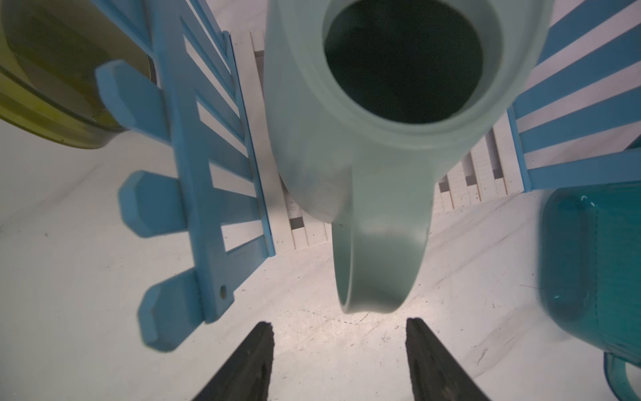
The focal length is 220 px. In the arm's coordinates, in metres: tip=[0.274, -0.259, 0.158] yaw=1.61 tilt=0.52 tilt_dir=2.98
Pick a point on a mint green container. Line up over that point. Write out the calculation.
Mint green container: pixel (591, 234)
Going straight down, the gripper lands at: (311, 256)
Error right in the picture ~ 0.294 m
Error up in the picture ~ 0.021 m
Picture right, in the arm's axes = (cos(yaw), sin(yaw)) = (cos(1.61), sin(1.61)) = (-0.039, 0.999)
Picture up, in the arm's axes = (-sin(yaw), cos(yaw)) = (-0.999, -0.039)
Move = error right * picture right + error up * picture up = 0.294 * (-0.039, 0.999) + 0.021 * (-0.999, -0.039) = (-0.032, 0.293) m
Target = tip + move = (0.274, -0.259) + (-0.032, 0.293) = (0.242, 0.034) m
Distance to move = sqrt((-0.032)**2 + 0.293**2) = 0.295 m
Already lined up (within 0.02 m)? 0.295 >= 0.02, so no
